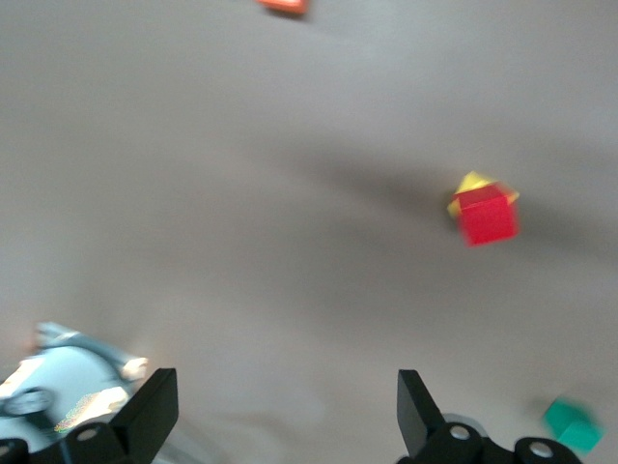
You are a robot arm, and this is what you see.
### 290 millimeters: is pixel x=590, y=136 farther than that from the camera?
yes

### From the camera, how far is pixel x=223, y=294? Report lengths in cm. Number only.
59.5

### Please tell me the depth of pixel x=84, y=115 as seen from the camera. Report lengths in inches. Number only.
20.2

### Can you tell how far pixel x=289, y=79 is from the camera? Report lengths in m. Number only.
0.457

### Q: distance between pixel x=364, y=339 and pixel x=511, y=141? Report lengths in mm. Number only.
349

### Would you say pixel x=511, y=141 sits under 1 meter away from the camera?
yes

